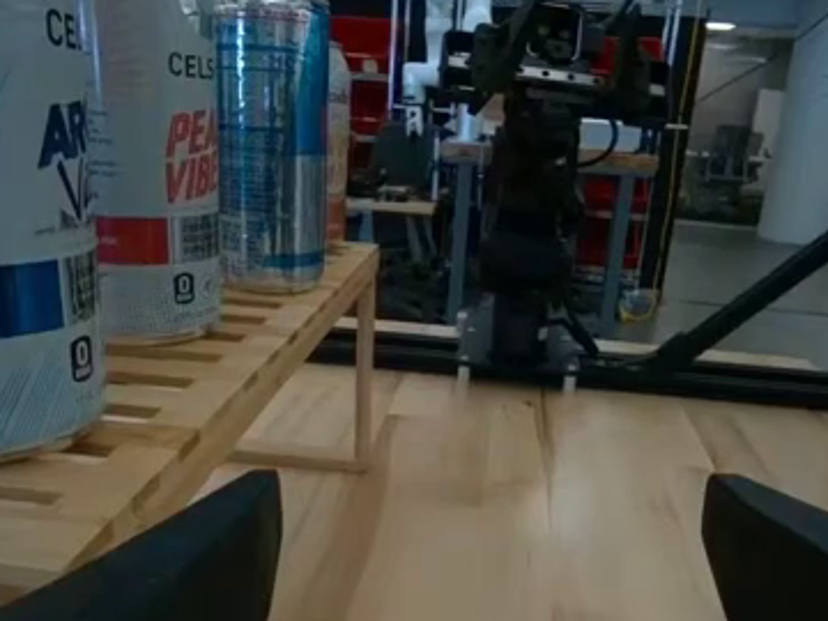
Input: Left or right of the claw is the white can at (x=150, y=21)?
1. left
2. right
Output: 1.
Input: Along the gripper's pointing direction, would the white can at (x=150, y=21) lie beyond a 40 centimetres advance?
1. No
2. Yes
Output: 1.
